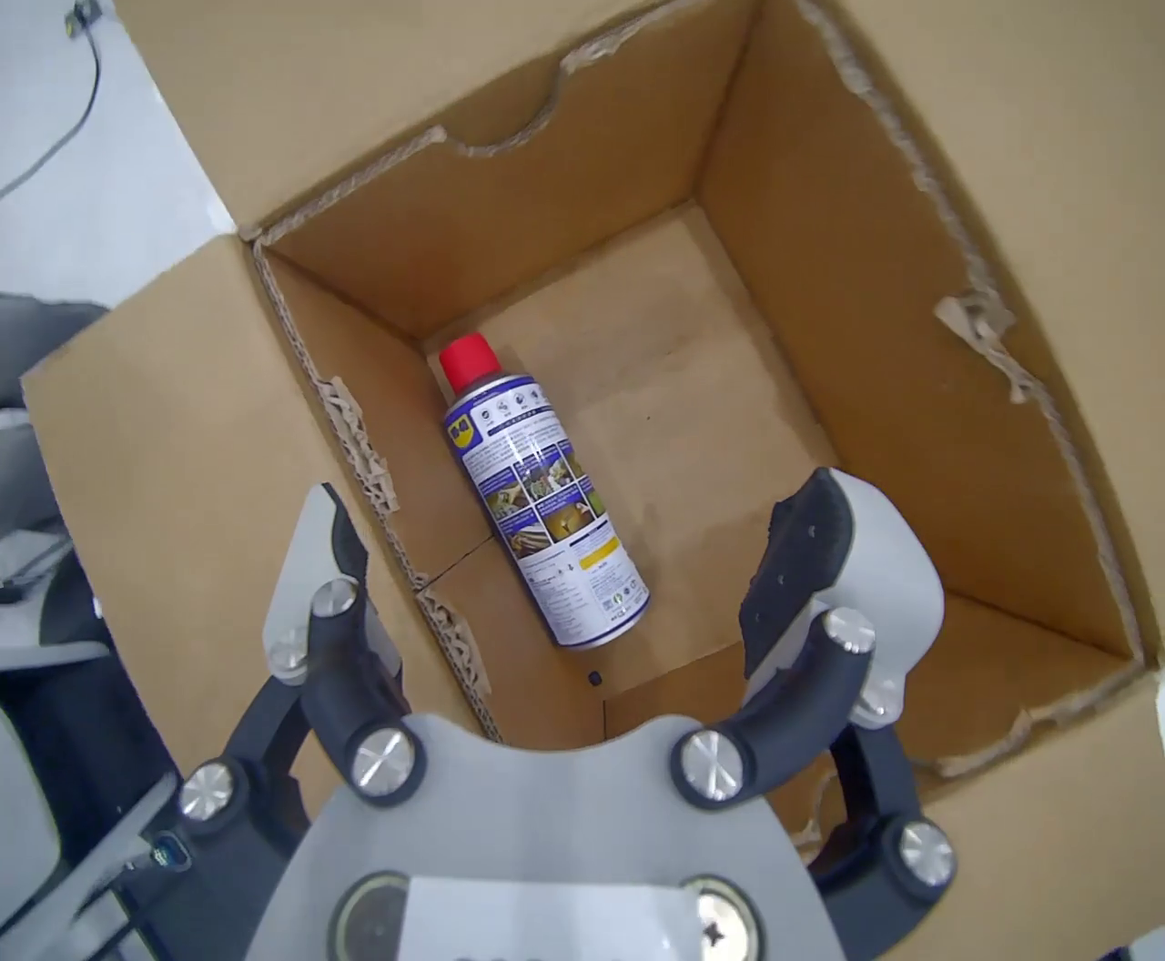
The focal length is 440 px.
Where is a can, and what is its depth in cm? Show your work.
Pixel: (537, 492)
Edges: (455, 339), (612, 639)
Apparent span = sqrt((612 - 455)^2 + (639 - 339)^2) = 339 px
Real span ≈ 19.3 cm
Depth = focal length * real span / apparent span = 440 * 19.3 / 339 = 25.1 cm
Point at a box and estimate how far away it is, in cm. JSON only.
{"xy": [865, 273], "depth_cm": 18.3}
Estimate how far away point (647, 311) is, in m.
0.292
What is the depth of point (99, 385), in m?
0.157
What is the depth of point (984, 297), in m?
0.138
